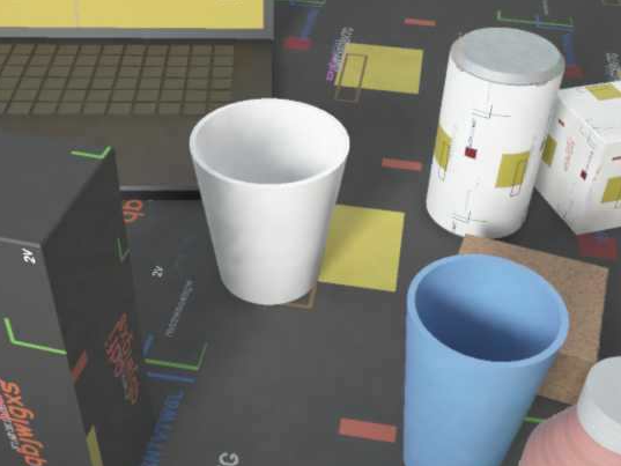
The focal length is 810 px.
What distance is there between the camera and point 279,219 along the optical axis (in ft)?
1.405

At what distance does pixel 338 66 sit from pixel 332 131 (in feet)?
0.854

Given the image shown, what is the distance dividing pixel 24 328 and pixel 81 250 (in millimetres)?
35

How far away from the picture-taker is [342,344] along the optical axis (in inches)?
18.14

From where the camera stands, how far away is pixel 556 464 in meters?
0.274

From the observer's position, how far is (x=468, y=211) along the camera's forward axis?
20.32 inches

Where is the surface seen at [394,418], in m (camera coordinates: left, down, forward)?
(-0.044, 0.096, 0.423)

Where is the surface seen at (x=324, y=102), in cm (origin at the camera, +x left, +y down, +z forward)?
(-1.1, -10.6, 66.1)

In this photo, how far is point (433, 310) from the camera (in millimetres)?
369

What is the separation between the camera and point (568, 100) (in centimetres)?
53.1

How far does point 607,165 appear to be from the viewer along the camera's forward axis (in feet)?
1.665

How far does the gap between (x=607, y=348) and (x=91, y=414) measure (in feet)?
0.953

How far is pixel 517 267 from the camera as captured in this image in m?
0.356
